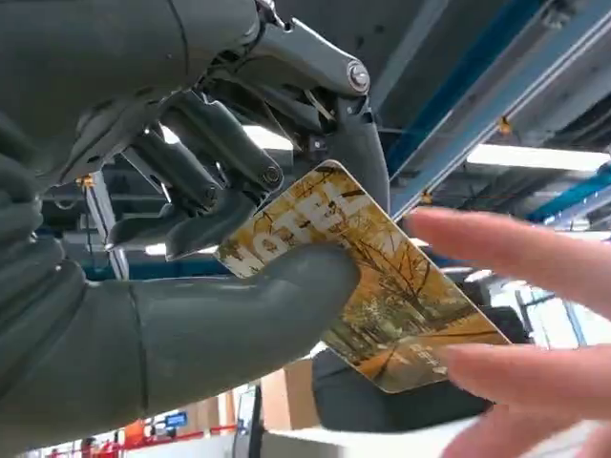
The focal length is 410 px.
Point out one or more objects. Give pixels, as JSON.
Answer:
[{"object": "gold hotel card", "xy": [377, 287]}]

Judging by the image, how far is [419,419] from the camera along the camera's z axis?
1.255 ft

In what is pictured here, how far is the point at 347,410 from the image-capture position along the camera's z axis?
1.505 ft

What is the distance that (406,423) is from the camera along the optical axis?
385 mm

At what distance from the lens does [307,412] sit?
0.716 metres
